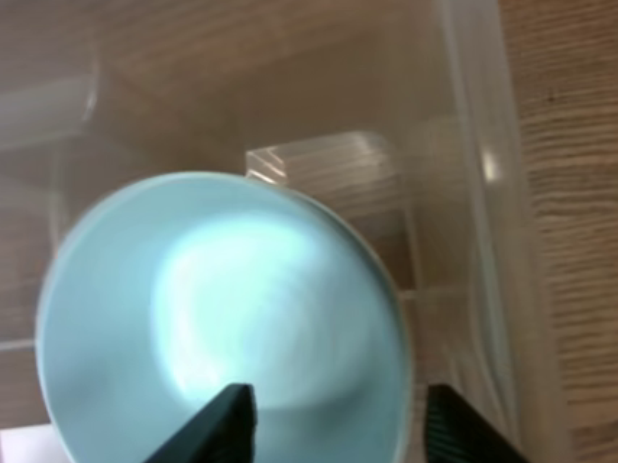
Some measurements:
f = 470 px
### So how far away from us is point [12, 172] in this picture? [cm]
25.3 cm

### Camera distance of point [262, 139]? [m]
0.224 m

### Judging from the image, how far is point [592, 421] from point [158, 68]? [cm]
25.6 cm

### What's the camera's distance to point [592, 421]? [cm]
18.7 cm

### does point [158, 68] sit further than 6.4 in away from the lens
yes

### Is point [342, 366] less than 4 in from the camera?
no

